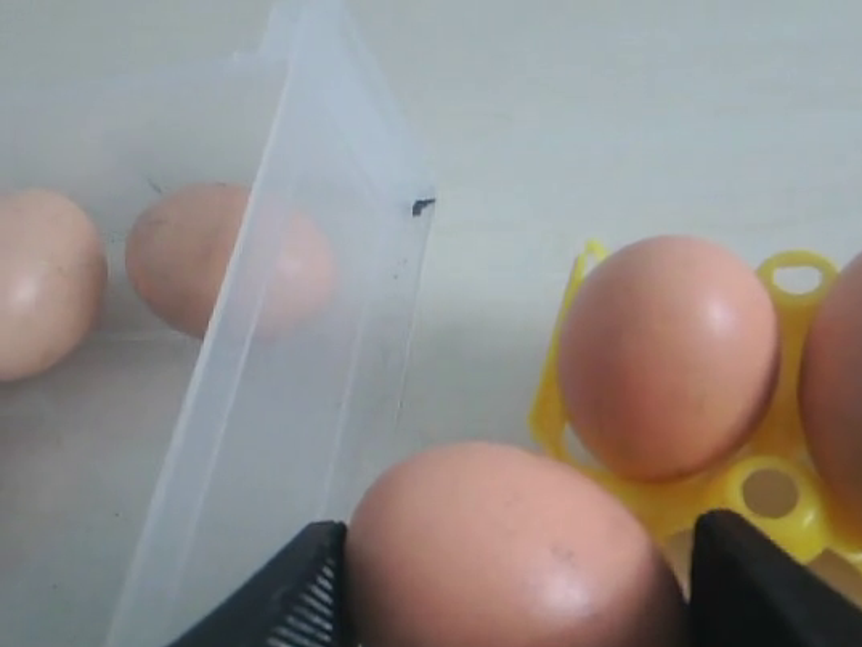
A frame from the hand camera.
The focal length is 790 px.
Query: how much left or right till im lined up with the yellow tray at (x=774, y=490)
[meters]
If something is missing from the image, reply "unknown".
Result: For the yellow tray at (x=774, y=490): 0.045 m right.
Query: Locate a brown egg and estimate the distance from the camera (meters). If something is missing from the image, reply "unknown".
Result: (x=514, y=617), 0.096 m
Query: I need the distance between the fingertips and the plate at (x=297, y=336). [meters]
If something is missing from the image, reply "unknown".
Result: unknown
